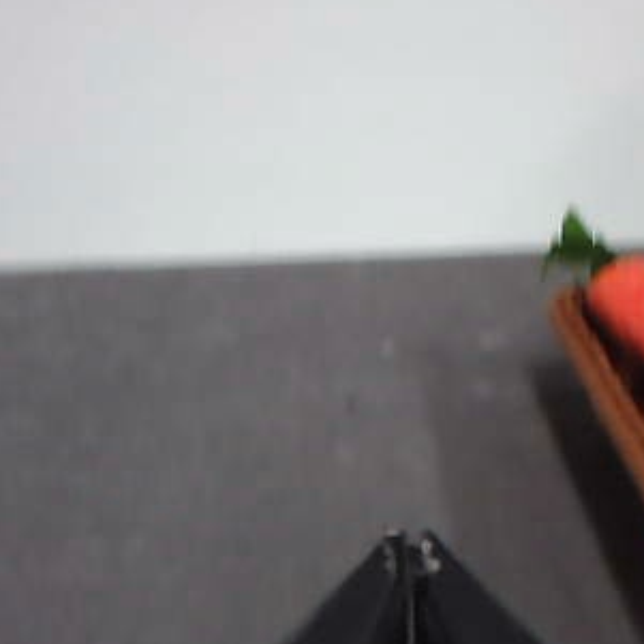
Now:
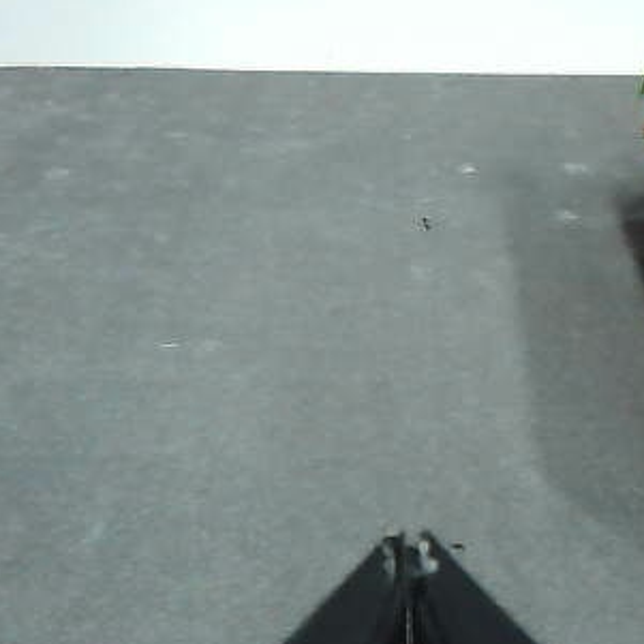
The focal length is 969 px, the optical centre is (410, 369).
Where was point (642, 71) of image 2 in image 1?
[543, 252]
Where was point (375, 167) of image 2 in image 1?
[299, 352]
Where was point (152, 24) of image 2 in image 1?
[80, 223]
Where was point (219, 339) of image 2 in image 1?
[149, 536]
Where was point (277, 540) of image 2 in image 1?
out of view
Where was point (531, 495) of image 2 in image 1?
out of view
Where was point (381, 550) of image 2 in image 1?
on the gripper
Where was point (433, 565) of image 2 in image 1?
on the gripper
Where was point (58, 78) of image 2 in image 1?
out of view
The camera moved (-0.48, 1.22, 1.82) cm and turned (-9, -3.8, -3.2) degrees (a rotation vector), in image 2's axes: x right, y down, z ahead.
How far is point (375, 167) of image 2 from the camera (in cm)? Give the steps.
Match in image 1: (299, 352)
Lens distortion: small
Without the rotation = (299, 352) rotated by (9, 3.8, 3.2) degrees = (368, 194)
Parallax in y = 194 - 167 = 27 px
Pixels from centre = 194 - 369 = -175 px
Depth = (focal length * move down - pixels from centre * move ahead) / parallax = (969 * 1.22 - (-175) * 1.82) / 27 = (1182.18 - (-318.5)) / 27 = 1500.68 / 27 = 55.6 cm
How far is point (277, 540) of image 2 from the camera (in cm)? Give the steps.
Match in image 1: out of view, so can't triangulate
Depth ≈ 29.9 cm
